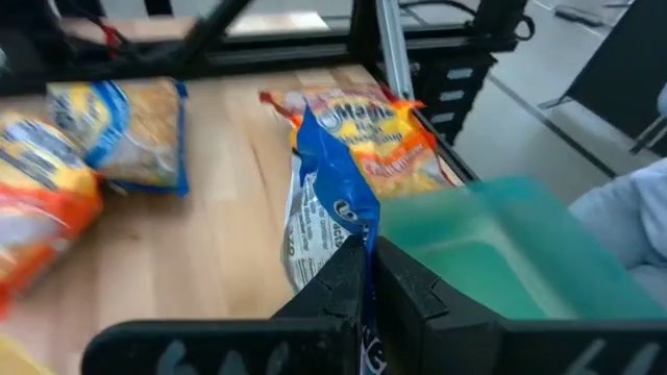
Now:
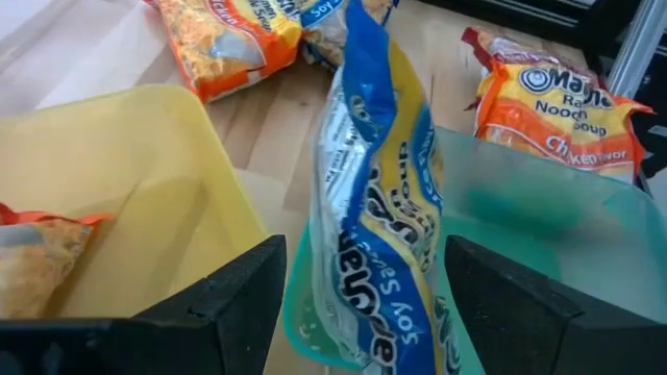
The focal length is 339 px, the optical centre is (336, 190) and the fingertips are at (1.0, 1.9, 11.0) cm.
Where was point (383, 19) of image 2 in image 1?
[179, 119]
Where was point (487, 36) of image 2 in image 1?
[278, 96]
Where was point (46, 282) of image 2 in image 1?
out of view
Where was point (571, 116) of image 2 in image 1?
[369, 138]
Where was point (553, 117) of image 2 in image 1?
[358, 145]
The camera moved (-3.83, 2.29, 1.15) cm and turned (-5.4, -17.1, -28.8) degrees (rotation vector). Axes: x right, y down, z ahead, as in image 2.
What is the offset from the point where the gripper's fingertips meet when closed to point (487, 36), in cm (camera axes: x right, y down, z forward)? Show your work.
Same point in image 1: (278, 96)
Lens distortion: small
Without the rotation = (278, 96) rotated by (5.4, 17.1, 28.8) degrees = (439, 68)
Shift in x = 439 − 487 = -48 px
Pixels from centre = 439 − 336 = 103 px
Depth = (focal length × move right − pixels from centre × move ahead) / shift = (339 × (-3.83) − 103 × 1.15) / (-48) = (-1298.37 − 118.45) / (-48) = -1416.82 / (-48) = 29.5 cm
Right of the camera ≈ 13.3 cm
Down from the camera ≈ -13.6 cm
From the fingertips = (right, down, depth) − fingertips = (13.3, -13.6, 29.5) − (1.0, 1.9, 11.0) = (12.3, -15.5, 18.5) cm
Between the fingers? no
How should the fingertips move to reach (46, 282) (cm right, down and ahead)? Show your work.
Same point in image 1: out of view, so can't triangulate
Depth ≈ 14.3 cm
Right of the camera ≈ -12.4 cm
Down from the camera ≈ 4.0 cm
From the fingertips = (right, down, depth) − fingertips = (-12.4, 4.0, 14.3) − (1.0, 1.9, 11.0) = (-13.4, 2.1, 3.3) cm
Between the fingers? no
